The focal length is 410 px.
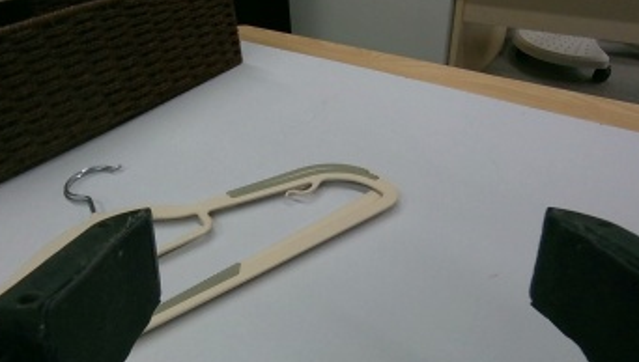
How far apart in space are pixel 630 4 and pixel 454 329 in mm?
1334

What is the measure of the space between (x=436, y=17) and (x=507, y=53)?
0.644 m

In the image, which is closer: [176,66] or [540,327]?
[540,327]

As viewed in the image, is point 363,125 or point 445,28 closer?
point 363,125

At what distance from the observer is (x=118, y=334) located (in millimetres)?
73

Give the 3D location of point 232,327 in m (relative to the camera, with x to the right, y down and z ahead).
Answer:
(-0.052, 0.089, 0.240)

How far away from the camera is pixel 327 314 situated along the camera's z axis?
24.3cm

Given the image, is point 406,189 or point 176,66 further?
point 176,66

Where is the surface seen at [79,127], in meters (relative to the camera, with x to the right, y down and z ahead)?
(-0.246, -0.054, 0.409)

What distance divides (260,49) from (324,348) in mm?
471

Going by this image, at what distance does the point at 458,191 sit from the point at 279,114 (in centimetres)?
20.8

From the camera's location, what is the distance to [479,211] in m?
0.301

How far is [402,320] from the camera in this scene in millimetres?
236

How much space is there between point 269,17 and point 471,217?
4.770 feet

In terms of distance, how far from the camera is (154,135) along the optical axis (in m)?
0.425

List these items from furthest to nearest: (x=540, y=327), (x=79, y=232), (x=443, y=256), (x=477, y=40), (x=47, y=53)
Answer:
(x=477, y=40) → (x=47, y=53) → (x=79, y=232) → (x=443, y=256) → (x=540, y=327)

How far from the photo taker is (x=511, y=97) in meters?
0.464

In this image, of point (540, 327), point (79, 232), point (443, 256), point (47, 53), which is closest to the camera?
point (540, 327)

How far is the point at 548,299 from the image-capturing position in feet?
0.290

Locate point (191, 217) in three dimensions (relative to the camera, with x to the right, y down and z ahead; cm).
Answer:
(-10.3, 2.9, 32.1)

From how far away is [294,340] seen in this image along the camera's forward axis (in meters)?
0.230

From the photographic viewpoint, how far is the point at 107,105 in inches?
16.73

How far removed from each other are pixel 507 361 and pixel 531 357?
0.013 m
